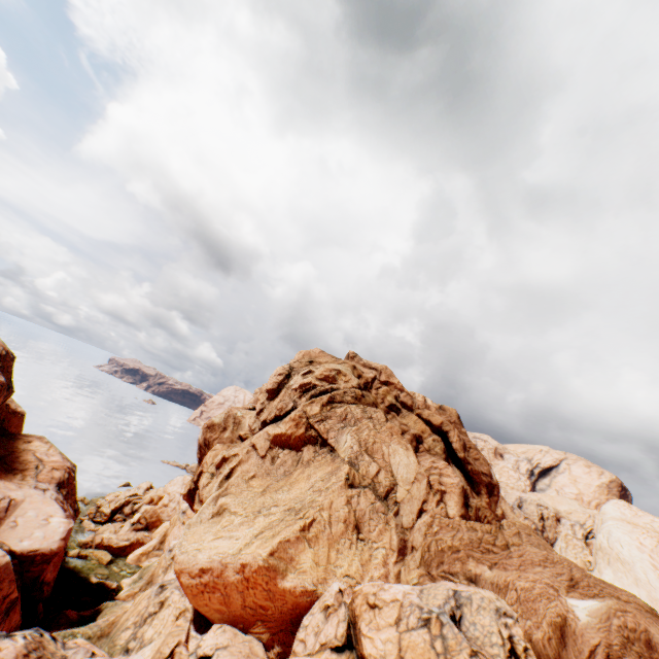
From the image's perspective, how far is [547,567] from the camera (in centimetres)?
2203

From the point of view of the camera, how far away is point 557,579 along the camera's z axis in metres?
20.8

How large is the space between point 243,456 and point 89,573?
2938 cm

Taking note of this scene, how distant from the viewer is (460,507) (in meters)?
32.5

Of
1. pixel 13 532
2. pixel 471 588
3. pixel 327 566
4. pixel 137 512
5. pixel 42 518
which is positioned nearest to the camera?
pixel 471 588

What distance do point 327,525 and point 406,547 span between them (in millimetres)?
7159

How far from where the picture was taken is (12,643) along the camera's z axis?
12.8m

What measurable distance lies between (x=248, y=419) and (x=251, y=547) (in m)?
22.0

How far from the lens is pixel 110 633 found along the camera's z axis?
26.4 metres

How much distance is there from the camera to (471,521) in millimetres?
30344

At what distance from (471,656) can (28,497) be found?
3605 cm

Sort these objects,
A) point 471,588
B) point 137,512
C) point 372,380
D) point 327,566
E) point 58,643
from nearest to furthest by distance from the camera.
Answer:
point 58,643 → point 471,588 → point 327,566 → point 372,380 → point 137,512

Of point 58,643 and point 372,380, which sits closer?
point 58,643

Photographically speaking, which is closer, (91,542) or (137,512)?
(91,542)

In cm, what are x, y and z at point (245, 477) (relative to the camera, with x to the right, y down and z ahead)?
(-771, 1357, 3027)

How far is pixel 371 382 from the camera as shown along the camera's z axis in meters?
40.9

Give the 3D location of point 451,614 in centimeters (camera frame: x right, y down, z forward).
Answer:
(702, 1639, 1897)

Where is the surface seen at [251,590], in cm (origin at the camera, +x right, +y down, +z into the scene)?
(-547, 1836, 2317)

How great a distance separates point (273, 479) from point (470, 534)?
17385 millimetres

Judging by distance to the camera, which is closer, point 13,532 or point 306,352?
point 13,532

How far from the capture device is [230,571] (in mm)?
23469

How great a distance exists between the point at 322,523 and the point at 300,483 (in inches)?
164

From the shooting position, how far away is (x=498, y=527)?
29.3 meters
